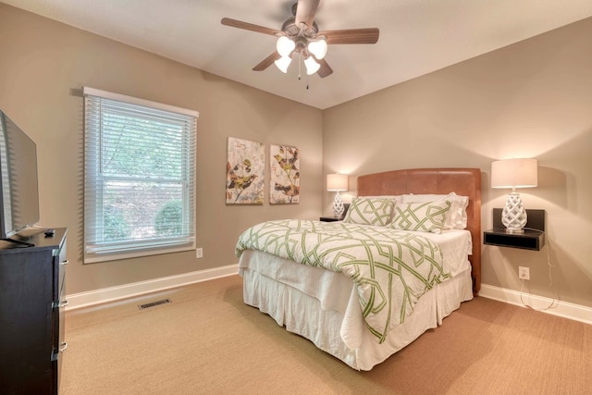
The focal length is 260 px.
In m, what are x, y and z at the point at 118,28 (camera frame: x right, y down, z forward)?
(-1.74, -1.66, 2.58)

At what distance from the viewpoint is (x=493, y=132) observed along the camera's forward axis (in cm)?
289

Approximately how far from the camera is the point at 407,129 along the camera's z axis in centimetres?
364

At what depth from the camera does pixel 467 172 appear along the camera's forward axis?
2947 mm

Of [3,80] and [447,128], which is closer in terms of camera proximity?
[3,80]

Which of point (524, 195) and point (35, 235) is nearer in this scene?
point (35, 235)

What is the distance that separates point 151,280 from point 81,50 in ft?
8.16

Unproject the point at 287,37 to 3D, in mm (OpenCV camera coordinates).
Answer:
(-71, -1296, 2127)

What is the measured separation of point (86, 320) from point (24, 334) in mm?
1494

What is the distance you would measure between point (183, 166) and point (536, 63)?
394cm

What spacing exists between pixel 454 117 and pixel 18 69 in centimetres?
446

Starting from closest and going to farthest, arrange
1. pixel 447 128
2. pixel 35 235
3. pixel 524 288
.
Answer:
pixel 35 235
pixel 524 288
pixel 447 128

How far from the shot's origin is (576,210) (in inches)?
95.0

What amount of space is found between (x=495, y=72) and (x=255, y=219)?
343cm

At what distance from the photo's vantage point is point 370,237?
6.61ft

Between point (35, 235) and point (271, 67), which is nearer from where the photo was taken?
point (35, 235)

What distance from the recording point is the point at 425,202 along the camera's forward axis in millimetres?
2883

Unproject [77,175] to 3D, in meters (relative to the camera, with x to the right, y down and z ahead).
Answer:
(-2.14, -0.22, 2.57)

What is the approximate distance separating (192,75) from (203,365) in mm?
3156

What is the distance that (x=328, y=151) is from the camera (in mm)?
4762

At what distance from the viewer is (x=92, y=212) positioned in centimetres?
263

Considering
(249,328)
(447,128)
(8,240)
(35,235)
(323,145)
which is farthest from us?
(323,145)

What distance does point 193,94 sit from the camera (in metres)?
3.32
